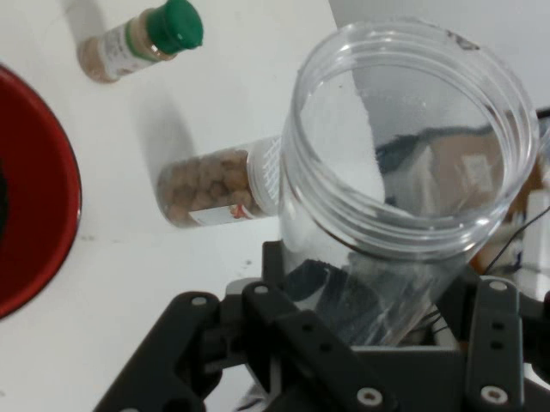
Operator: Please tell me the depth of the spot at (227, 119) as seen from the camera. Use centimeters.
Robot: Roughly 55.7 centimeters.
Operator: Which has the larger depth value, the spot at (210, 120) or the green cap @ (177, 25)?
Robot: The spot at (210, 120).
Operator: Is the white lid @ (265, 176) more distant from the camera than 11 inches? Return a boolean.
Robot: True
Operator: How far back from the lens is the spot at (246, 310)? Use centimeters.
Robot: Roughly 14.1 centimeters.
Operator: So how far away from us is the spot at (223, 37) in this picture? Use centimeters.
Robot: Roughly 57.4 centimeters.
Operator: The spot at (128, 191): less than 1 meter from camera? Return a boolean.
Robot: True
